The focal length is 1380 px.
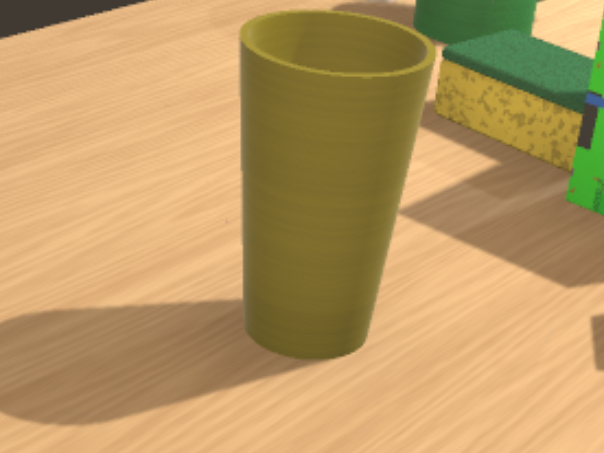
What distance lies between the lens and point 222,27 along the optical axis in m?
0.80

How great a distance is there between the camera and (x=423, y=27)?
82.6 cm

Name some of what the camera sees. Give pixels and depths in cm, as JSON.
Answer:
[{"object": "sponge", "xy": [517, 93], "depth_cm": 67.0}, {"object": "cup", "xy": [322, 171], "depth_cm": 44.9}]

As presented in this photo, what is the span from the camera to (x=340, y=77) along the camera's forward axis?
16.99 inches

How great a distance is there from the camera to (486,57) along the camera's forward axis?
2.258 ft

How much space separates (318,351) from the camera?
1.599 feet

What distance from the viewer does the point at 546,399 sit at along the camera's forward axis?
1.578 ft
